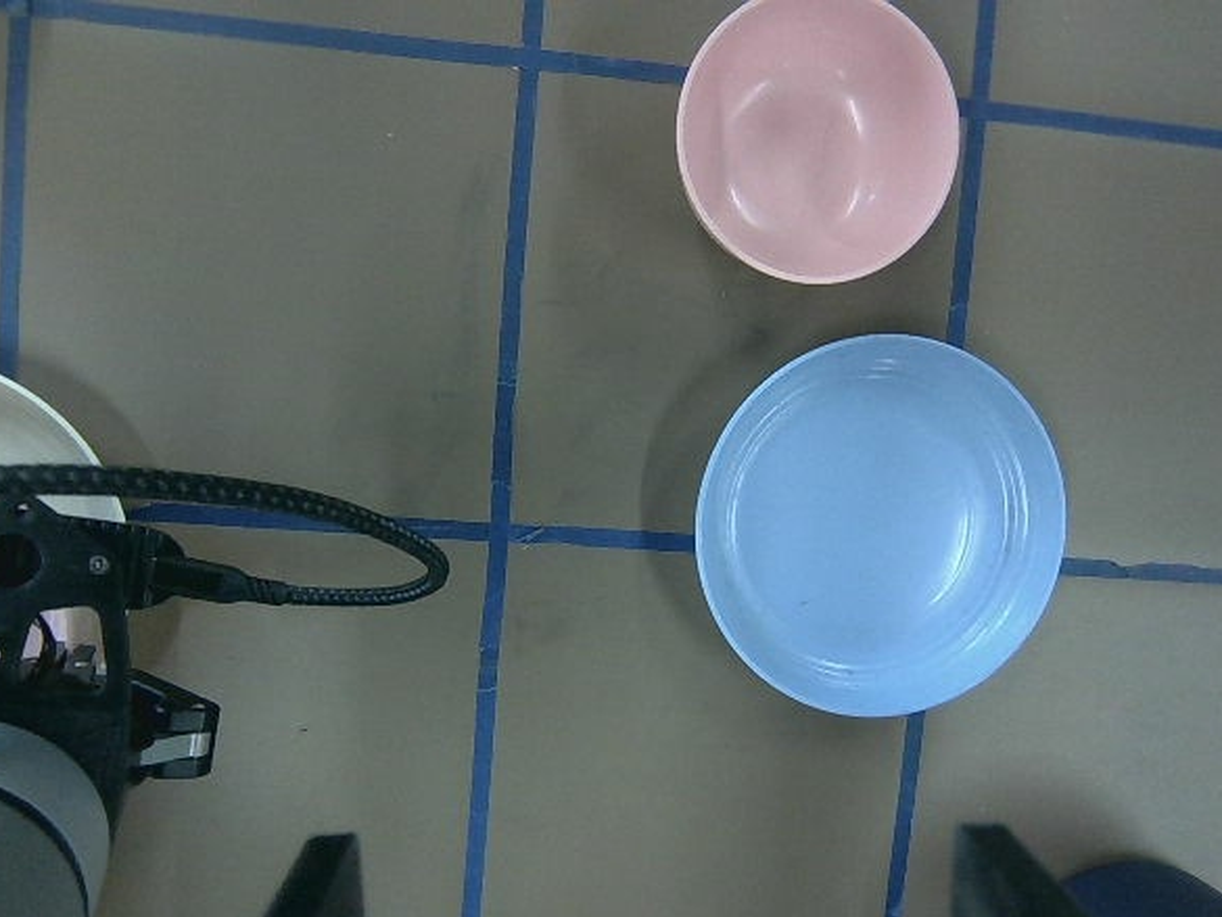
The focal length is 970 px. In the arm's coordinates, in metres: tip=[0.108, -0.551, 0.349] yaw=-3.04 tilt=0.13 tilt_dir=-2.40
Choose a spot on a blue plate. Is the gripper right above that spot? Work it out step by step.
Blue plate: pixel (882, 510)
Going straight down, the gripper lands at: (535, 590)
Gap right in the image ≈ 0.189 m
Gap up in the image ≈ 0.037 m
Image right, in the arm's axes = (cos(yaw), sin(yaw)) = (cos(-3.04), sin(-3.04)) = (-0.995, -0.101)
Image up, in the arm's axes = (-sin(yaw), cos(yaw)) = (0.101, -0.995)
Move = gap right · image right + gap up · image up = 0.189 · (-0.995, -0.101) + 0.037 · (0.101, -0.995) = (-0.184, -0.056) m
Target = tip + move = (0.108, -0.551) + (-0.184, -0.056) = (-0.076, -0.607) m
Length of the move = √((-0.184)² + (-0.056)²) = 0.192 m
Lined up (within 0.02 m)? 0.192 ≥ 0.02, so no
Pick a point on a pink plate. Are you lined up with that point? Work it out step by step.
Pink plate: pixel (817, 115)
Going straight down, the gripper lands at: (535, 590)
Gap right in the image ≈ 0.150 m
Gap up in the image ≈ 0.241 m
Image right, in the arm's axes = (cos(yaw), sin(yaw)) = (cos(-3.04), sin(-3.04)) = (-0.995, -0.101)
Image up, in the arm's axes = (-sin(yaw), cos(yaw)) = (0.101, -0.995)
Move = gap right · image right + gap up · image up = 0.150 · (-0.995, -0.101) + 0.241 · (0.101, -0.995) = (-0.125, -0.255) m
Target = tip + move = (0.108, -0.551) + (-0.125, -0.255) = (-0.017, -0.806) m
Length of the move = √((-0.125)² + (-0.255)²) = 0.284 m
Lined up (within 0.02 m)? 0.284 ≥ 0.02, so no
